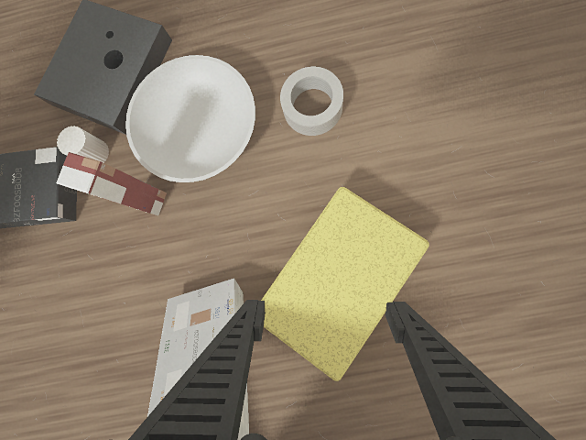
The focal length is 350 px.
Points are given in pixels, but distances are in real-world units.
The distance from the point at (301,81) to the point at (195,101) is 9.1 centimetres.
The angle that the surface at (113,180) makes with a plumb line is 0 deg.
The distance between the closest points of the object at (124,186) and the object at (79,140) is 4.2 centimetres.
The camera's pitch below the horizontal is 80 deg.
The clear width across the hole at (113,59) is 1.7 centimetres.
